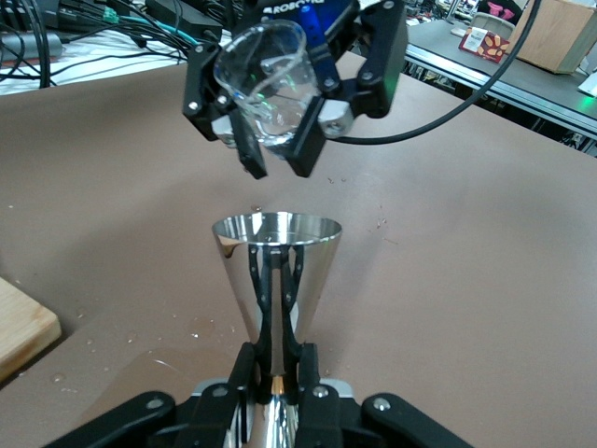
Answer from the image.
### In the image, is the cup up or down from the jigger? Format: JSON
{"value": "up"}

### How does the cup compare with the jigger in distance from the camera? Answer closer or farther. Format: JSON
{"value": "farther"}

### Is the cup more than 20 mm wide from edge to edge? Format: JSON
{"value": true}

